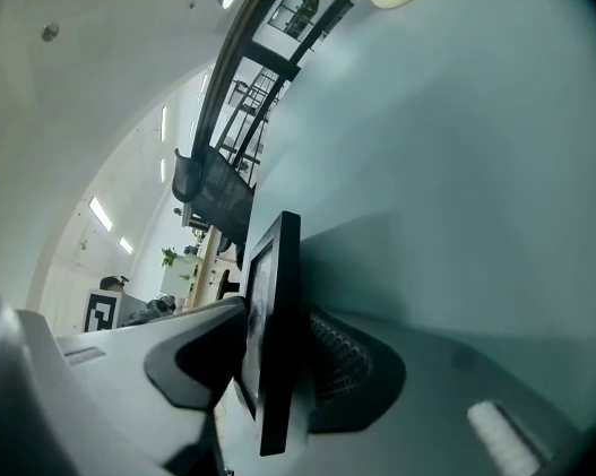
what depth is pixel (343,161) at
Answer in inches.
roughly 4.9 inches

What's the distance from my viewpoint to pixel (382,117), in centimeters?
roughly 9.7 centimeters

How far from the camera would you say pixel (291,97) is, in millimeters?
roughly 320 millimeters

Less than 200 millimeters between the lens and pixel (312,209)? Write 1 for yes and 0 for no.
1

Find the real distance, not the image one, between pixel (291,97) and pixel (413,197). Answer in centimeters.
roughly 39.8 centimeters

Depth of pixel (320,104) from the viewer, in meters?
roughly 0.183 meters

